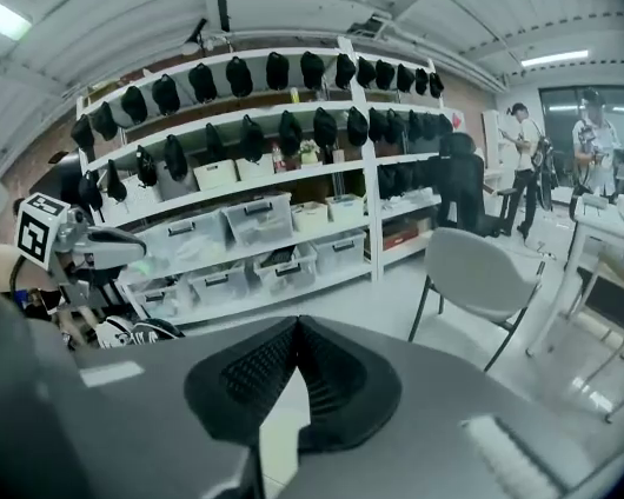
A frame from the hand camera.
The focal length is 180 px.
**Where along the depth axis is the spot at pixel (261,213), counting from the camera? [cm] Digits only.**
102.9

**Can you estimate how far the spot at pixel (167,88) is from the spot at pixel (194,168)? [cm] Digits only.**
51.1

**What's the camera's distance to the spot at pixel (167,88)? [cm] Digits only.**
56.2

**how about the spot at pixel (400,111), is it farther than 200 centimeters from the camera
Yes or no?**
no

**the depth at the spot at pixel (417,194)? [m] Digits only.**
1.542

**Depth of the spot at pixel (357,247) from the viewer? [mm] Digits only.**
1401

